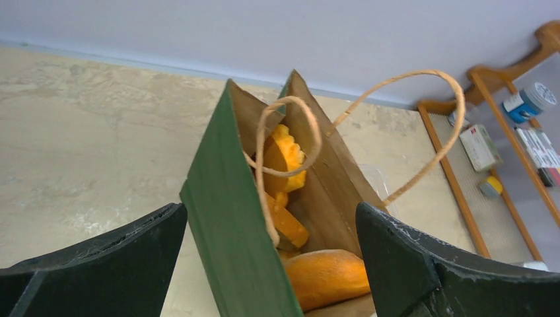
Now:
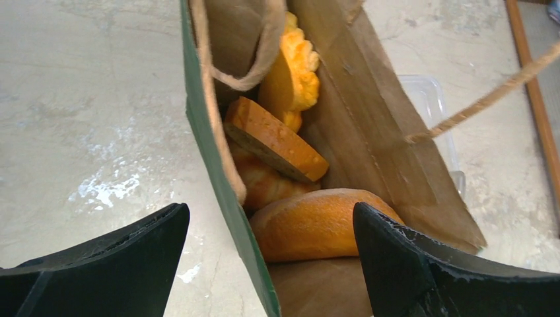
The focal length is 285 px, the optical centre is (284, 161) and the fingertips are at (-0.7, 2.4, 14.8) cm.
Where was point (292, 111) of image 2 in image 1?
[283, 191]
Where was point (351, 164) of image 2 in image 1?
[328, 231]
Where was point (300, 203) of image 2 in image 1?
[295, 261]
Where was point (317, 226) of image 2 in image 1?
[312, 277]
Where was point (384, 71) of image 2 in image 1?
[352, 165]
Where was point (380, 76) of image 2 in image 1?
[349, 169]
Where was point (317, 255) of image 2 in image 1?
[311, 303]
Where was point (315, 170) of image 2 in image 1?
[299, 238]
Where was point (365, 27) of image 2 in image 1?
[338, 139]
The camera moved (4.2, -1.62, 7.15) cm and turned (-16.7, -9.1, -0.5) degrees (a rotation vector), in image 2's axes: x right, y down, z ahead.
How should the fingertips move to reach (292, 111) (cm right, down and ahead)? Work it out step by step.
Match in image 1: (283, 191)
Lens distortion: small
Corrected for the turn = (283, 191) rotated by (16.7, 9.1, 0.5) degrees = (329, 107)
Parallax in x = 329 − 292 = 37 px
Pixels from centre = 329 − 284 = 45 px
Depth = (focal length × move right − pixels from centre × move ahead) / parallax = (285 × 4.2 − 45 × 7.15) / 37 = (1197 − 321.75) / 37 = 875.25 / 37 = 23.7 cm
Right of the camera = (x − centre x) × depth / focal length = (292 − 284) × 23.7 / 285 = 0.7 cm
Down from the camera = (y − centre y) × depth / focal length = (111 − 161) × 23.7 / 285 = -4.2 cm
Offset = (right, down, depth) − fingertips = (0.7, -4.2, 23.7) − (-0.7, 2.4, 14.8) = (1.4, -6.6, 8.9) cm
Between the fingers? no
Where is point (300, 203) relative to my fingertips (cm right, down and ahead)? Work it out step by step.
Match in image 1: (295, 261)
Lens distortion: small
Corrected for the turn = (295, 261) rotated by (16.7, 9.1, 0.5) degrees = (339, 175)
Parallax in x = 339 − 300 = 39 px
Pixels from centre = 339 − 284 = 55 px
Depth = (focal length × move right − pixels from centre × move ahead) / parallax = (285 × 4.2 − 55 × 7.15) / 39 = (1197 − 393.25) / 39 = 803.75 / 39 = 20.6 cm
Right of the camera = (x − centre x) × depth / focal length = (300 − 284) × 20.6 / 285 = 1.2 cm
Down from the camera = (y − centre y) × depth / focal length = (203 − 161) × 20.6 / 285 = 3.0 cm
Offset = (right, down, depth) − fingertips = (1.2, 3.0, 20.6) − (-0.7, 2.4, 14.8) = (1.9, 0.6, 5.8) cm
Between the fingers? no
